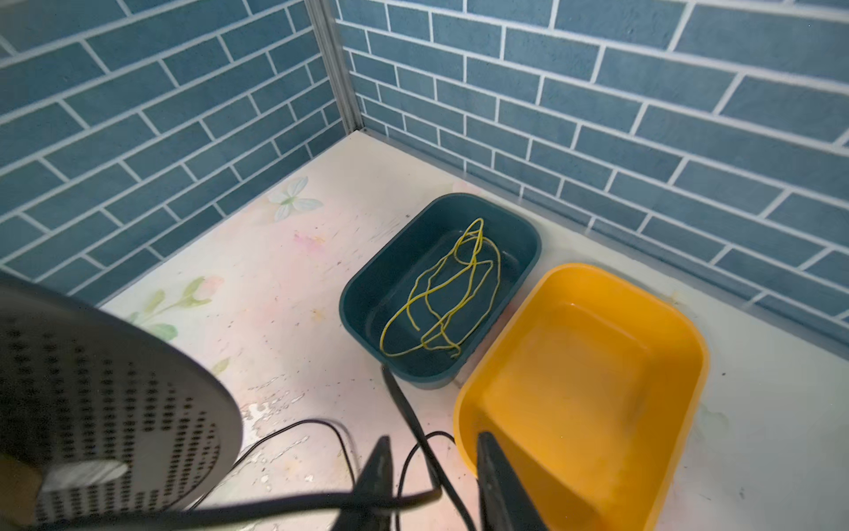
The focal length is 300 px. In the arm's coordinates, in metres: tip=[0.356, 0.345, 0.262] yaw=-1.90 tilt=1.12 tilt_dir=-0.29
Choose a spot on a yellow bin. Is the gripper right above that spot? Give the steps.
Yellow bin: pixel (582, 390)
Where the gripper would land: (449, 498)
Gap right in the picture ≈ 0.150 m
Gap up in the picture ≈ 0.089 m
Picture right, in the arm's axes = (cos(yaw), sin(yaw)) = (cos(-1.90), sin(-1.90)) = (-0.323, -0.946)
Picture up, in the arm's axes = (-sin(yaw), cos(yaw)) = (0.946, -0.323)
Move = gap right × picture right + gap up × picture up = 0.150 × (-0.323, -0.946) + 0.089 × (0.946, -0.323) = (0.036, -0.171) m
New position = tip + move = (0.356, 0.345) + (0.036, -0.171) = (0.392, 0.174) m
Length of the move = √(0.036² + (-0.171)²) = 0.175 m
Lined up (within 0.02 m)? 0.175 ≥ 0.02, so no
